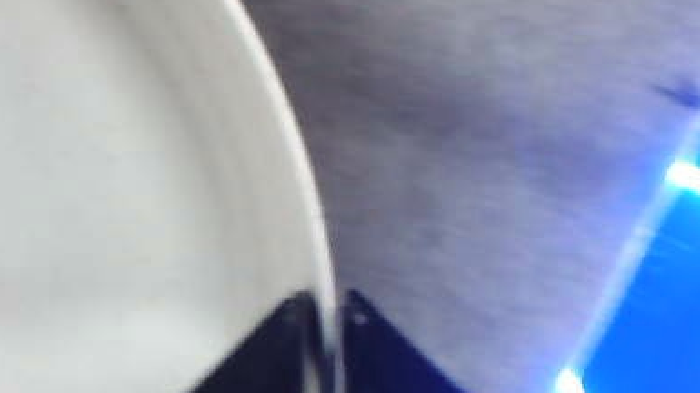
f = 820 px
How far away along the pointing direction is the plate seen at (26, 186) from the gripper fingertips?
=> approx. 3.0cm
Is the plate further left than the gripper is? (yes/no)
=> yes
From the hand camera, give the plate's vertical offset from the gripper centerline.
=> up: 1.1cm
